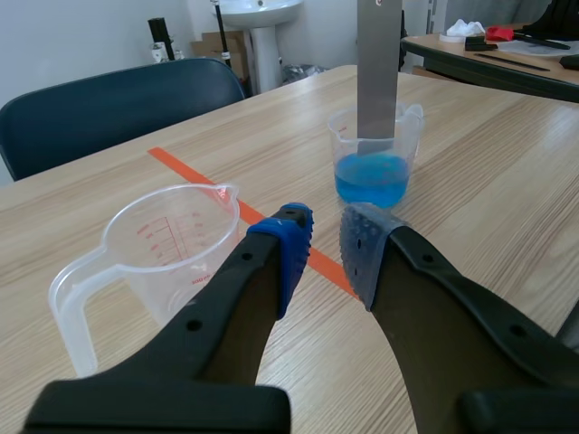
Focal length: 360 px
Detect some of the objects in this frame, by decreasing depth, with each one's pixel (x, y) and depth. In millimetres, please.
- cardboard box: [211, 45]; 2244 mm
- white crumpled tissue: [460, 30]; 881 mm
- red cloth: [497, 33]; 876 mm
- dark blue chair: [42, 130]; 565 mm
- blue liquid: [381, 180]; 345 mm
- clear plastic measuring cup: [381, 179]; 344 mm
- orange tape strip: [319, 261]; 321 mm
- metal ruler: [378, 21]; 308 mm
- clear plastic measuring cup: [167, 243]; 287 mm

